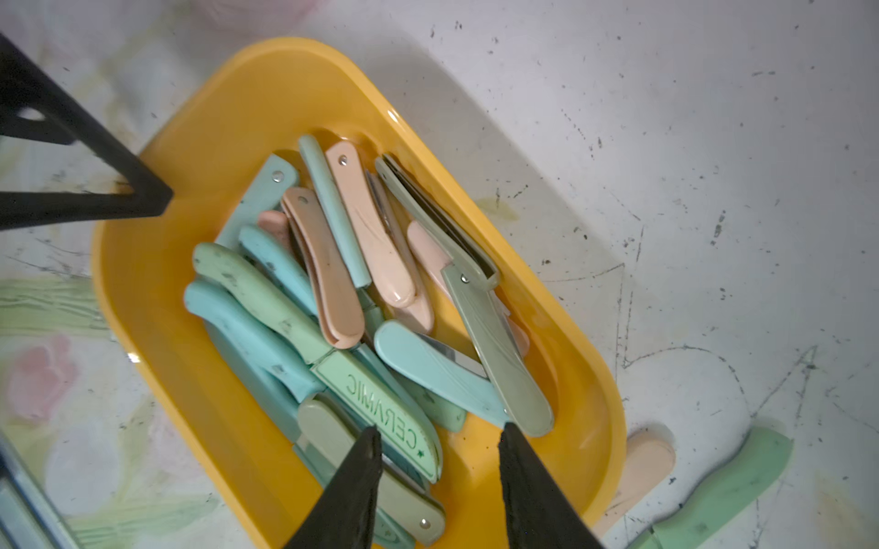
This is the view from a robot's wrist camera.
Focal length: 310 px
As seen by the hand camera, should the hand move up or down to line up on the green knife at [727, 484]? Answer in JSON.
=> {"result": "down"}
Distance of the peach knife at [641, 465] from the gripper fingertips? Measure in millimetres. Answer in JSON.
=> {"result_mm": 145}
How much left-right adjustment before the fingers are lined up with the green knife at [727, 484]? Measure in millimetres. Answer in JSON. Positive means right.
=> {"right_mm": 157}
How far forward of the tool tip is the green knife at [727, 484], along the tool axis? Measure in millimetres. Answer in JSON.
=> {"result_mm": 39}
